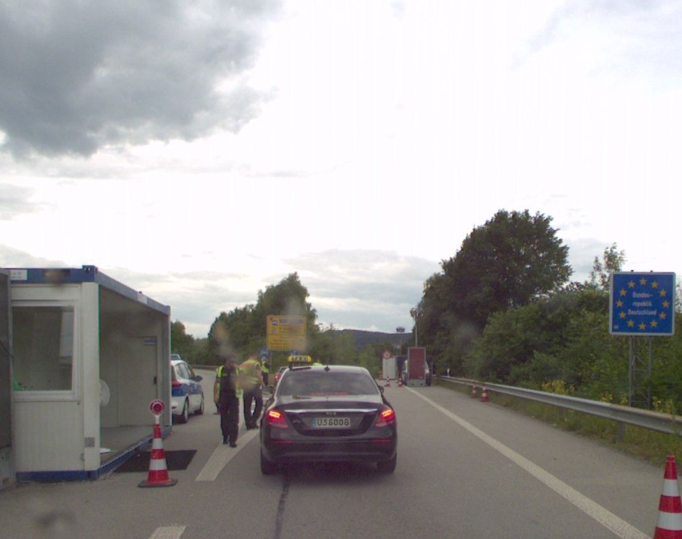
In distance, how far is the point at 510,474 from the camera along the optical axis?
8.23 metres

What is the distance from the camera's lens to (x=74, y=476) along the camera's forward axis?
7.98 m

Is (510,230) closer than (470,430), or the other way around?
(470,430)

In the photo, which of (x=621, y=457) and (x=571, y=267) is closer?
(x=621, y=457)

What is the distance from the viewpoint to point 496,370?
2692cm

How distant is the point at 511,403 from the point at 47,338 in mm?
15182

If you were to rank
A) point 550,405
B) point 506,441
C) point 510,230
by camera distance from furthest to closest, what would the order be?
point 510,230, point 550,405, point 506,441

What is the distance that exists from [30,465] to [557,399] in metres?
12.4

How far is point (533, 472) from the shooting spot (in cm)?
827

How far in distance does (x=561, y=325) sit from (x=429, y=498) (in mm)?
20712

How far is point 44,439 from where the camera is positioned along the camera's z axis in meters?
8.07

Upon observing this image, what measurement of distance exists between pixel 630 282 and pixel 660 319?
44.0 inches

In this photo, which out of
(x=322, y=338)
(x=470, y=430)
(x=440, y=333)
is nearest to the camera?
(x=470, y=430)

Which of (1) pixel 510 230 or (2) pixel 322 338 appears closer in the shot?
(1) pixel 510 230

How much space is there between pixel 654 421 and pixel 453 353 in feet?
141

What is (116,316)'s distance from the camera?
14153 mm

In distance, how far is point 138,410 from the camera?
1393cm

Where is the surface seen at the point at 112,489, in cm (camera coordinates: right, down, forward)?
(-281, 267, 746)

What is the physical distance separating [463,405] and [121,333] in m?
12.7

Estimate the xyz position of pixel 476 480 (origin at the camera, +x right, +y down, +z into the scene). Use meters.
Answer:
(1.73, 2.67, 7.80)

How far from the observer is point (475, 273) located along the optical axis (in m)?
43.6

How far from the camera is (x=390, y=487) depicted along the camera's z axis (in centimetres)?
738

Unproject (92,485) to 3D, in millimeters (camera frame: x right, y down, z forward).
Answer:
(-3158, 2697, 7705)
